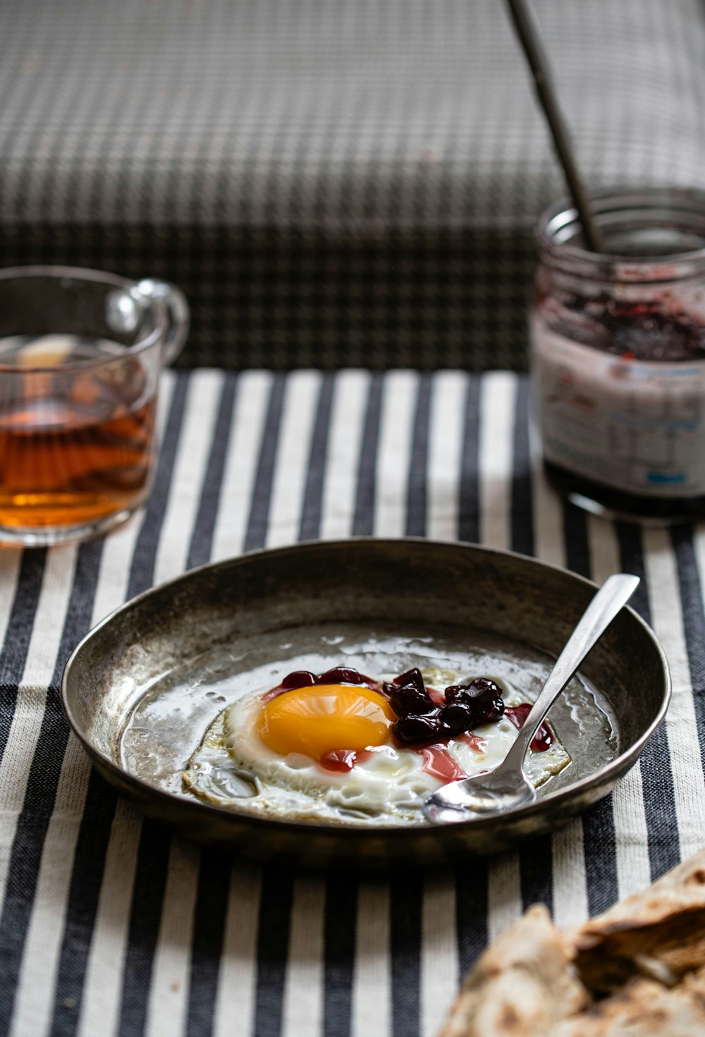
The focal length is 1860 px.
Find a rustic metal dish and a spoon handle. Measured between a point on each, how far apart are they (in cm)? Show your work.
Rustic metal dish: at (376, 629), depth ≈ 59.0 cm
Spoon handle: at (573, 658), depth ≈ 54.1 cm
Offset in the image plane ≈ 5.7 cm
Depth offset = 59.0 − 54.1 = 4.9 cm
Straight-line distance = √(offset in the image plane² + depth offset²) = √(5.7² + 4.9²) = 7.5 cm
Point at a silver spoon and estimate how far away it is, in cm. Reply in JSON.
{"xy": [512, 765], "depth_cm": 50.7}
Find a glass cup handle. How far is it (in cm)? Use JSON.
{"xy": [172, 313], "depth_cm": 71.7}
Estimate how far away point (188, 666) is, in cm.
57.2
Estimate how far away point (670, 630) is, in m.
0.607
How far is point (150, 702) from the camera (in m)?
0.552
